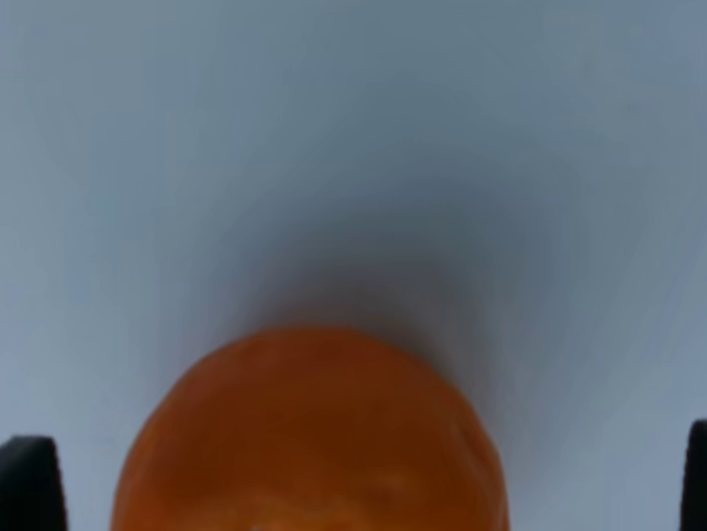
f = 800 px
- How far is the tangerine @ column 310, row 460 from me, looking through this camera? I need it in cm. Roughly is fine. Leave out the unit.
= 13
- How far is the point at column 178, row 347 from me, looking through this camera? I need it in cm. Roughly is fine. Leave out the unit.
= 18
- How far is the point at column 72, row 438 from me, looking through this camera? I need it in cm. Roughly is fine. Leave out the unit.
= 18
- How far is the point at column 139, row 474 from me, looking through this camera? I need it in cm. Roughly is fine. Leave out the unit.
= 14
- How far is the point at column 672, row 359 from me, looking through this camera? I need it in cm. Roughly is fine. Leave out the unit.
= 18
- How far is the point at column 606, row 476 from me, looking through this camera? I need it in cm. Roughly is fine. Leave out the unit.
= 18
